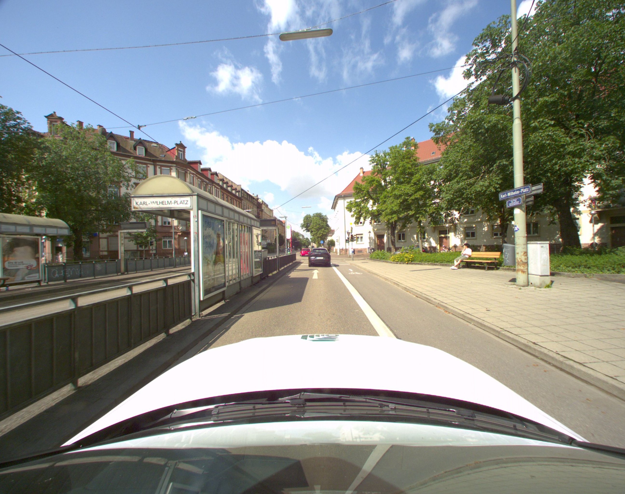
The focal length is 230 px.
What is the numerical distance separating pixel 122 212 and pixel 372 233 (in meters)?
32.2

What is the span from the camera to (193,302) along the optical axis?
4.70 meters

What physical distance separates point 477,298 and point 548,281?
280 cm

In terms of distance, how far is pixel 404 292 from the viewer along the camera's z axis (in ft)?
25.4

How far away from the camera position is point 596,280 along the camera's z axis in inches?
287

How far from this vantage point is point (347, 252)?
40.6 metres

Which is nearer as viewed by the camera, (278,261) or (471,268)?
(471,268)

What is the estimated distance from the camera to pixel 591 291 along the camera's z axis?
6001mm

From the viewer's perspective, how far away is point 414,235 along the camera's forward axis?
35.5 meters

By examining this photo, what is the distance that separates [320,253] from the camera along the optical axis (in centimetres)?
1785

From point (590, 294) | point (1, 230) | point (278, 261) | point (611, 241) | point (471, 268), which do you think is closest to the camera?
point (590, 294)

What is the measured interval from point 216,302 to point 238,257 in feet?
6.46

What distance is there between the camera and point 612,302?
5053 mm

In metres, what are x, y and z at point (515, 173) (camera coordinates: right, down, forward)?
(6.16, -2.22, 7.26)

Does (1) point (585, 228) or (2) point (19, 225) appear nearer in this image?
(2) point (19, 225)

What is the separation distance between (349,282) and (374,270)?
481 centimetres

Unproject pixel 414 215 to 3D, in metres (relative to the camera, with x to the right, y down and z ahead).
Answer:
(8.22, -2.48, 19.60)

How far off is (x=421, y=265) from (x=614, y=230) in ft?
68.2

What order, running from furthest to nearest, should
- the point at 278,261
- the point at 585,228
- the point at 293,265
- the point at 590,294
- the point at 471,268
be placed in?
the point at 585,228 → the point at 293,265 → the point at 278,261 → the point at 471,268 → the point at 590,294

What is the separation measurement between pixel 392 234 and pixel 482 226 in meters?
10.9

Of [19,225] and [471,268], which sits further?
[471,268]

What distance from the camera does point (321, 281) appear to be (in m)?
10.5

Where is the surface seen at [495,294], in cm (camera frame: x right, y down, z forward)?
(485, 131, 636)
